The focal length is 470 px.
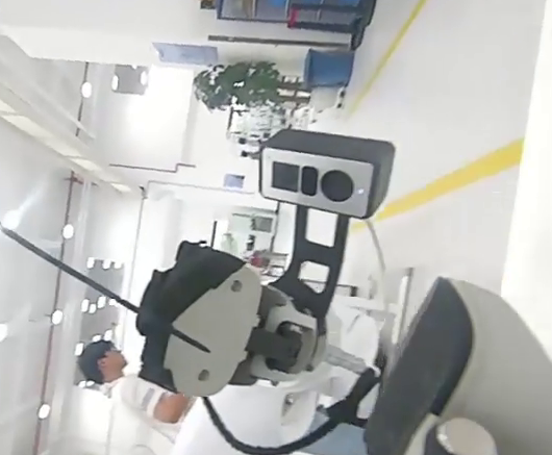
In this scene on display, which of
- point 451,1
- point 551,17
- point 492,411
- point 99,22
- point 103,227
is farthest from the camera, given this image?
point 103,227

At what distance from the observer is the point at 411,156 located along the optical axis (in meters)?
3.234

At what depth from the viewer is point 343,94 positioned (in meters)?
5.633

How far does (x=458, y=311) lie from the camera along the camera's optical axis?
3.55 inches

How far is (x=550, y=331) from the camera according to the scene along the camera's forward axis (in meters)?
0.434

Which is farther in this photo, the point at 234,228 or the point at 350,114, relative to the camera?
the point at 234,228

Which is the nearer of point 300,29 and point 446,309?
point 446,309

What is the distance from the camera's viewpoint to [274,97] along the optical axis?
5849mm

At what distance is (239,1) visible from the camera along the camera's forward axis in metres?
4.923

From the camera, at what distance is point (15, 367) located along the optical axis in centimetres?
584.9

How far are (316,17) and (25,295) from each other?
16.761 ft

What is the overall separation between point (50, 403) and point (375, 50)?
6.388m

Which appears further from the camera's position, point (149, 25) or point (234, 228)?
point (234, 228)

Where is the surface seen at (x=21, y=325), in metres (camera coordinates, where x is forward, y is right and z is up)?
(5.992, -3.688, -1.421)

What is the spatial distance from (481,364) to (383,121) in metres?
4.007

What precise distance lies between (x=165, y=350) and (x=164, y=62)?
600.4 cm

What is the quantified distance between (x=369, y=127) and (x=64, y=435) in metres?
6.146

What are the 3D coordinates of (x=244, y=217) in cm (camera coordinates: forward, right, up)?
(714.5, -55.7, 11.0)

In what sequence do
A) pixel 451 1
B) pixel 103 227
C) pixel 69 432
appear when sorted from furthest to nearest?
pixel 103 227
pixel 69 432
pixel 451 1

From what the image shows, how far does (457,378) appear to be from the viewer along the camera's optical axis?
0.267ft

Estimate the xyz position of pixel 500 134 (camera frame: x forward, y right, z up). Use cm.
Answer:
(220.2, 87.1, 35.3)

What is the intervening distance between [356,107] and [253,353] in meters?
4.940

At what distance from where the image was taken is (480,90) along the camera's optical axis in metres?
2.475
